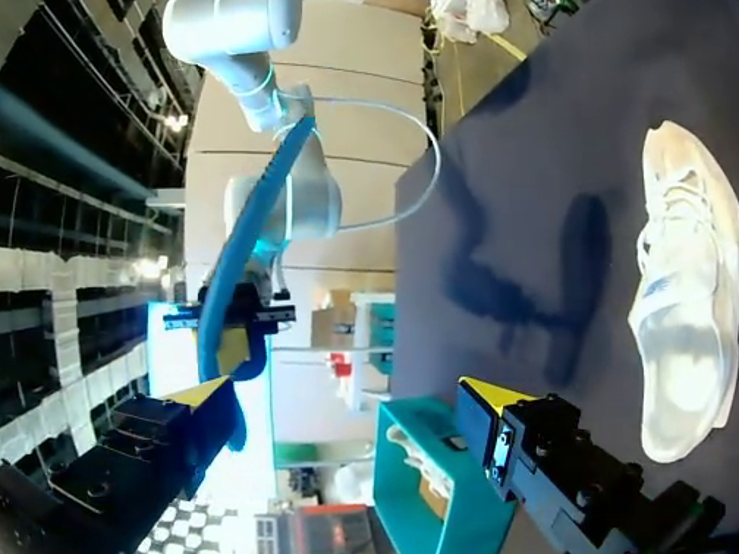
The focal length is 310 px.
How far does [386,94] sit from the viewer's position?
86.71 inches

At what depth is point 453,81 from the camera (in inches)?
79.11

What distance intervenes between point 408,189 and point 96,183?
513.8cm

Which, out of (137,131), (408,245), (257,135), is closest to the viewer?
(408,245)

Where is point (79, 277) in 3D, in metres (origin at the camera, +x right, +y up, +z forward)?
(-4.273, -0.066, 3.103)

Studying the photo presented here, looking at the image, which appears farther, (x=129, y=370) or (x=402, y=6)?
(x=129, y=370)

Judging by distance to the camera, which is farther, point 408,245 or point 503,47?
point 503,47

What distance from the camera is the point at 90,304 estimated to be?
328.4 cm

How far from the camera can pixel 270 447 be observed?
4.325ft

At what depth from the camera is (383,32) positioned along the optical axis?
2.131 metres

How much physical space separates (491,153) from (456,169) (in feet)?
0.445

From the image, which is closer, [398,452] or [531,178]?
[531,178]

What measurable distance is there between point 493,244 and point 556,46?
36.9 cm

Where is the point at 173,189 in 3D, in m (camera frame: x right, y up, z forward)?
(-3.446, 1.531, 4.547)

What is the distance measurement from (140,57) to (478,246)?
572.2 centimetres

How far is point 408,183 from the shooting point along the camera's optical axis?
3.095ft

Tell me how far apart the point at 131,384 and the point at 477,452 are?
6.840 metres

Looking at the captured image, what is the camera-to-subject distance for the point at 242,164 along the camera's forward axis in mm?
1949

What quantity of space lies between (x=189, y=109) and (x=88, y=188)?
2762 mm

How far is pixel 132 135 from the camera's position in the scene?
12.647 feet

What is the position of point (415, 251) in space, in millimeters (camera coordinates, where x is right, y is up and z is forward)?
(132, 72, 879)

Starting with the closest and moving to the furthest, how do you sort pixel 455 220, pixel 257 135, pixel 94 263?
pixel 455 220 < pixel 257 135 < pixel 94 263

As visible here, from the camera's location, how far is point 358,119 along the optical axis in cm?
214.4
